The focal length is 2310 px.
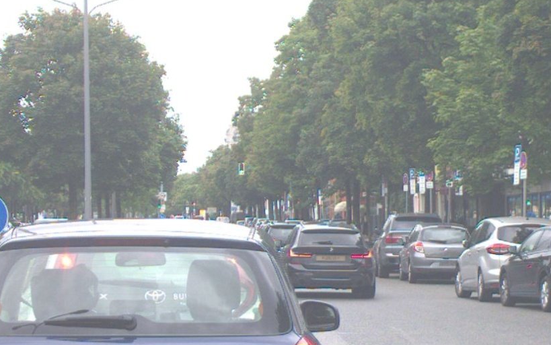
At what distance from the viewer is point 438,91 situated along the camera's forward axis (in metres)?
68.5

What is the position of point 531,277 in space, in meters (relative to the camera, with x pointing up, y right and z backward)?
(-1.83, 4.49, -40.41)

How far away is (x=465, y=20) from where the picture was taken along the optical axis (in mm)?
63414

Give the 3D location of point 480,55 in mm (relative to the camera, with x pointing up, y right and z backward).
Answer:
(3183, 5624, -63560)

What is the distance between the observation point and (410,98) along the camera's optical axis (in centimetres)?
6487

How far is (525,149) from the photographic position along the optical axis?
188 ft

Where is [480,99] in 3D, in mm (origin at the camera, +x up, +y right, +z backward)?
(1813, 5151, -58131)

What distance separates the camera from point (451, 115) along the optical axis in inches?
2560

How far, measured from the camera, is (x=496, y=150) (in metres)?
59.1

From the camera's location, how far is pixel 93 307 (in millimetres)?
8671

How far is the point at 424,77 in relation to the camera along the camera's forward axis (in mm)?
64508

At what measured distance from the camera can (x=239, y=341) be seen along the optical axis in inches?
347
